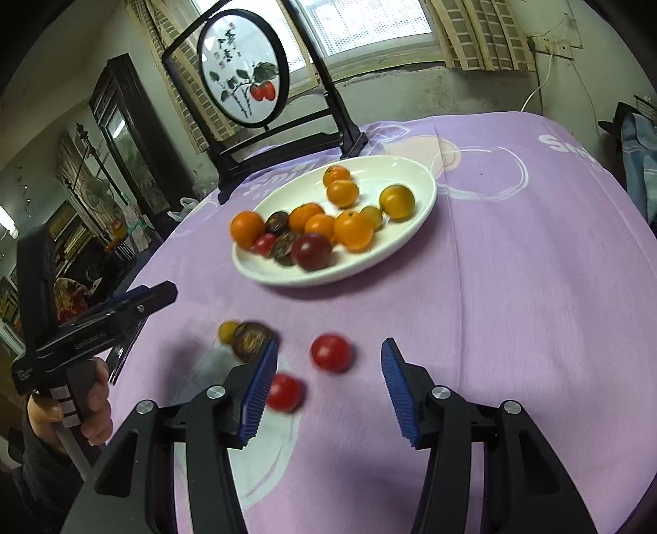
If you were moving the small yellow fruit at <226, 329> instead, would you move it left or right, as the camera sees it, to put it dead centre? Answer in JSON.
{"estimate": "right"}
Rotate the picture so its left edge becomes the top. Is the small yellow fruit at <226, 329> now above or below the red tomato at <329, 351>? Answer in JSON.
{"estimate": "above"}
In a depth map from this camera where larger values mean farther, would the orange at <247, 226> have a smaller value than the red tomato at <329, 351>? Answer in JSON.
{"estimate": "no"}
